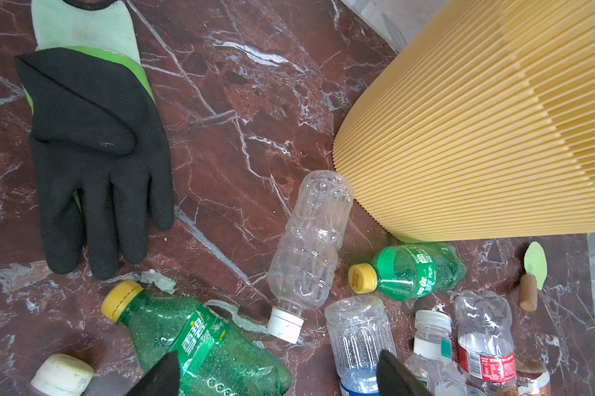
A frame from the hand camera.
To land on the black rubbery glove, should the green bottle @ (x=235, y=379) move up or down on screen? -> Up
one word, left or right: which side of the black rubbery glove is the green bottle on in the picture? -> Right
